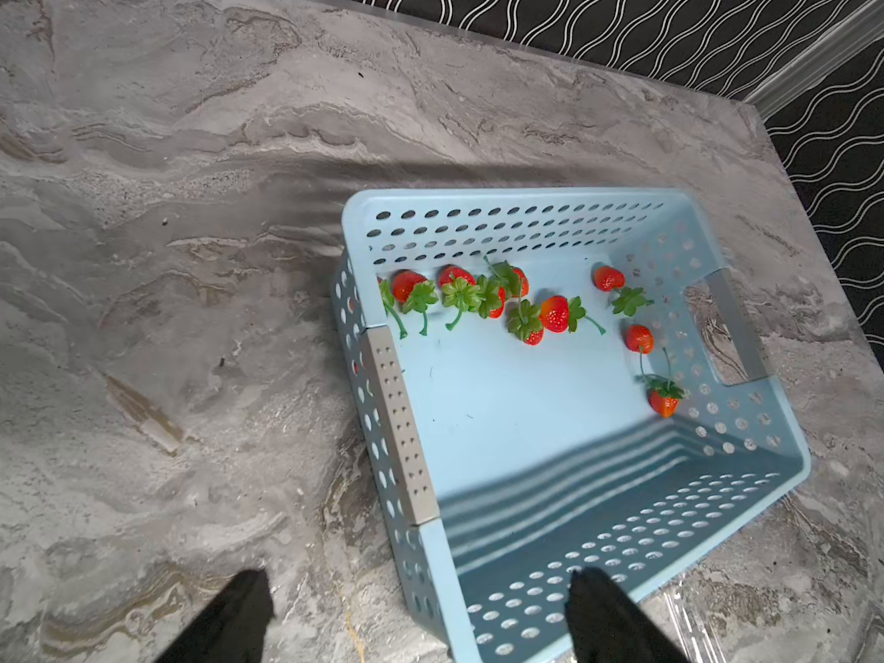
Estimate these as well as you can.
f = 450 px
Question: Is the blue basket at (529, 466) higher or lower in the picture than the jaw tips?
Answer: Higher

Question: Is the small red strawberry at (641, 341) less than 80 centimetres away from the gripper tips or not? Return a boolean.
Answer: True

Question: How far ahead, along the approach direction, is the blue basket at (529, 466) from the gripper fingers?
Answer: Approximately 18.0 centimetres

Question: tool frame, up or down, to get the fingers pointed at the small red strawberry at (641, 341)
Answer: Down

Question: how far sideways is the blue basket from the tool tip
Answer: Right: 7.3 centimetres

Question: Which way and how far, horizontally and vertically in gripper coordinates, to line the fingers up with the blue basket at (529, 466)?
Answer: Right: 7.3 centimetres, then down: 12.3 centimetres

